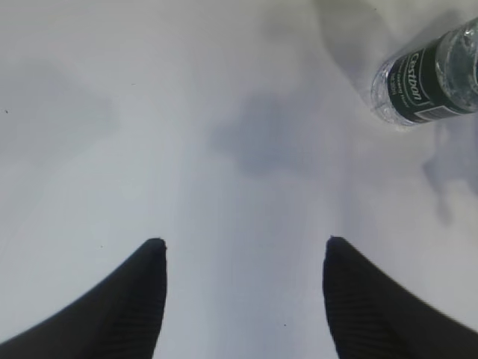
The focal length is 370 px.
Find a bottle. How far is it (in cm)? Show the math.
Pixel: (429, 85)
Opposite edges: (422, 48), (437, 119)
Apparent size = √((437 - 422)² + (119 - 48)²) = 73 px
Real size ≈ 5.2 cm
Distance = focal length · real size / apparent size = 370 · 5.2 / 73 = 26.4 cm
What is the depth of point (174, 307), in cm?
27.3
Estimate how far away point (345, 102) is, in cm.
30.8
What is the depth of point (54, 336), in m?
0.068
